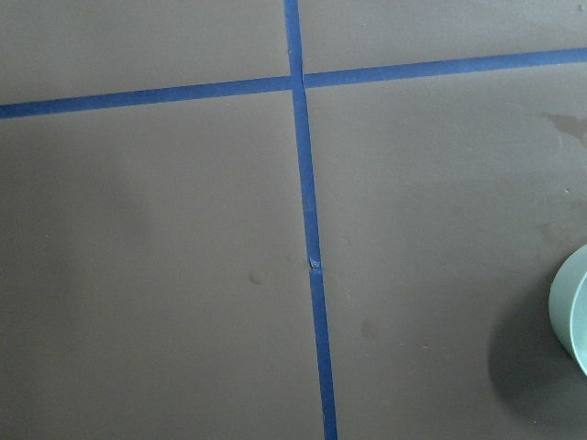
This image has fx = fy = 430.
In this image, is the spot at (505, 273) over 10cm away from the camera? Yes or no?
Yes.
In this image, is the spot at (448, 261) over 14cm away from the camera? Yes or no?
Yes.
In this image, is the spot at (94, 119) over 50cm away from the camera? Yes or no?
No.
